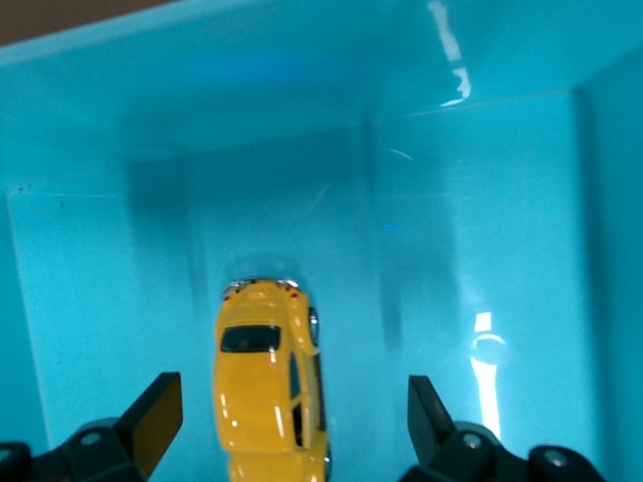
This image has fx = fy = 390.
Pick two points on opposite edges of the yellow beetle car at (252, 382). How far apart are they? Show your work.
True span ≈ 5.0 cm
Opposite edges: (214, 386), (319, 377)
Apparent span = √((319 − 214)² + (386 − 377)²) = 105 px
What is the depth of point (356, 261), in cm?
18.6
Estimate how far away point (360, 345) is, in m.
0.190
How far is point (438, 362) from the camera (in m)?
0.182
